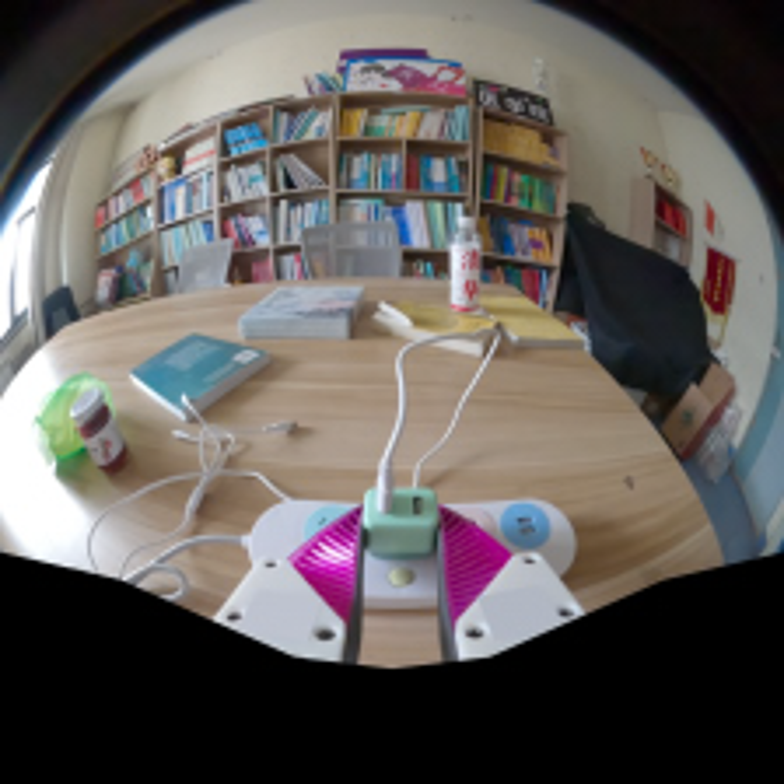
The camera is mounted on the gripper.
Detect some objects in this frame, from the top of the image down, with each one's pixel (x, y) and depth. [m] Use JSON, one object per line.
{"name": "wooden bookshelf", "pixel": [512, 148], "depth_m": 1.326}
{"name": "wooden bookshelf", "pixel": [400, 148], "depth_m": 1.422}
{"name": "gray chair", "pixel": [330, 250], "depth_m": 1.260}
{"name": "clear plastic bottle", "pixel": [463, 253], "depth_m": 0.534}
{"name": "gray chair", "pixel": [201, 267], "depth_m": 1.598}
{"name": "gray thick book", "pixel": [288, 313], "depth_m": 0.523}
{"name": "yellow book", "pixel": [411, 320], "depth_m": 0.542}
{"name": "yellow book", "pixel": [526, 323], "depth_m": 0.575}
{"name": "teal book", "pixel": [197, 369], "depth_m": 0.399}
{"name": "white charging cable", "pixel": [222, 439], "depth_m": 0.305}

